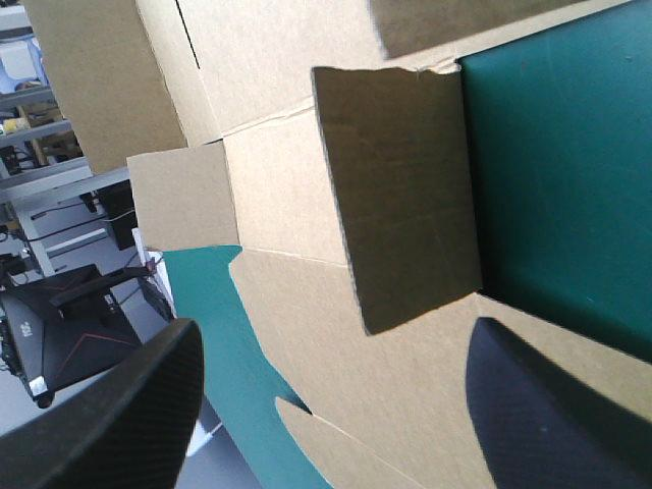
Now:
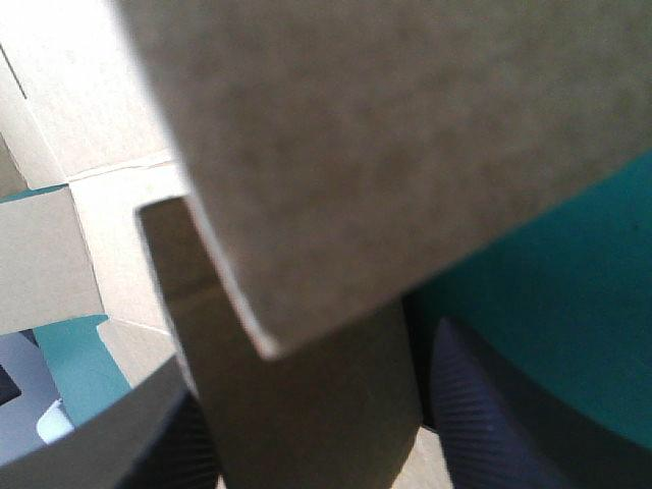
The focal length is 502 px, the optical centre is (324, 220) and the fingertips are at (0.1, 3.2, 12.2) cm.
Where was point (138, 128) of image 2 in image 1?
[284, 84]
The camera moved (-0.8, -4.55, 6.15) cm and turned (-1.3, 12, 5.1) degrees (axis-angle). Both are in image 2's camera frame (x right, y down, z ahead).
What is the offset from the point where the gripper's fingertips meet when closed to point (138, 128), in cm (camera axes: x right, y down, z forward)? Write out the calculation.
Same point in image 1: (284, 84)
Lens distortion: small
Corrected for the turn = (284, 84) rotated by (1.3, -12, -5.1) degrees = (161, 75)
Shift in y = 75 - 128 = -53 px
Pixels from centre = 75 - 220 = -145 px
Depth = (focal length * move down - pixels from centre * move ahead) / shift = (502 * (-4.55) - (-145) * 6.15) / (-53) = (-2284.1 - (-891.75)) / (-53) = -1392.35 / (-53) = 26.3 cm
Right of the camera = (x - centre x) * depth / focal length = (138 - 324) * 26.3 / 502 = -9.7 cm
Down from the camera = (y - centre y) * depth / focal length = (128 - 220) * 26.3 / 502 = -4.8 cm
Offset = (right, down, depth) - fingertips = (-9.7, -4.8, 26.3) - (0.1, 3.2, 12.2) = (-9.8, -8.0, 14.1) cm
Would the fingertips close on that exact spot? no
